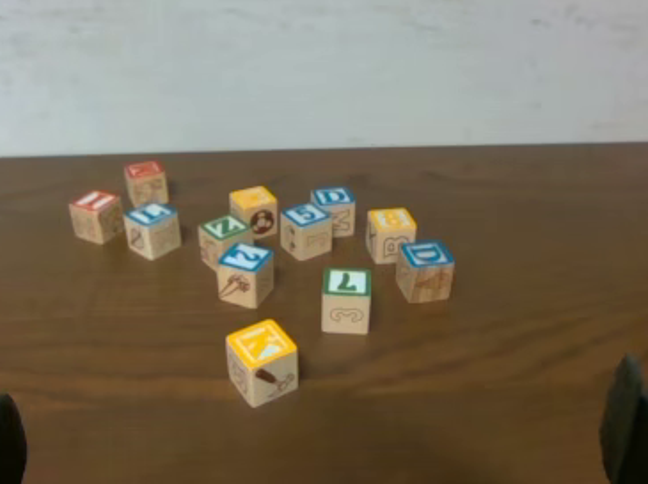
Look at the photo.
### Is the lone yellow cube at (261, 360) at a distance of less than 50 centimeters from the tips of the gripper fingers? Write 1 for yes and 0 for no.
1

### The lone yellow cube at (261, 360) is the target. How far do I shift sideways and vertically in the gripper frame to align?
left: 2.6 centimeters, down: 11.4 centimeters

